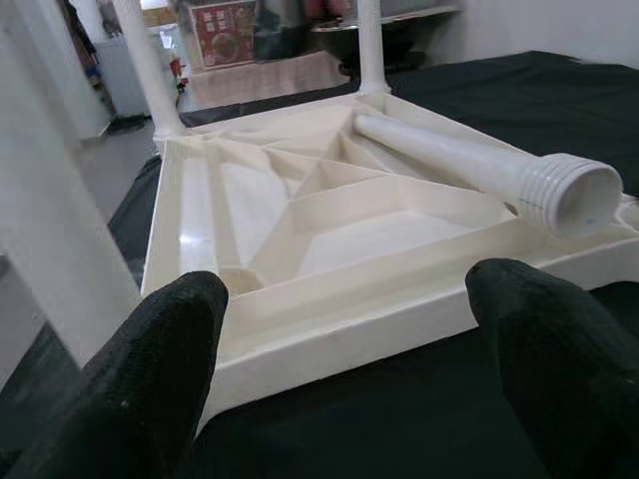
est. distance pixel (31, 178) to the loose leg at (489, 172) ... 27.7 centimeters.
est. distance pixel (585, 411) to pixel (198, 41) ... 151.4 centimeters.
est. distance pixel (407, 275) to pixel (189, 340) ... 20.7 centimeters.
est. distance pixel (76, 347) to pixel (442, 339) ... 19.2 centimeters.
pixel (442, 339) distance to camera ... 24.9 centimeters.
